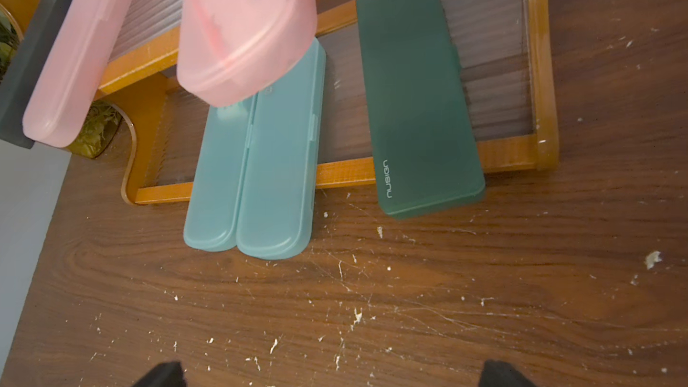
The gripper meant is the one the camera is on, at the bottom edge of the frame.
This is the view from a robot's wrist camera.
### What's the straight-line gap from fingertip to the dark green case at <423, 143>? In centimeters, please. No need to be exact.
17 centimeters

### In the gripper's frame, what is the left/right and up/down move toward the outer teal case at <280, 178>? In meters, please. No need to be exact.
Left 0.04 meters, then down 0.03 meters

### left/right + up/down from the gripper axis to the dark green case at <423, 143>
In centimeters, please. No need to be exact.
Right 7 centimeters, then up 2 centimeters

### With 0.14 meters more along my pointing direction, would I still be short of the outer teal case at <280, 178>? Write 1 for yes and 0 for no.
1

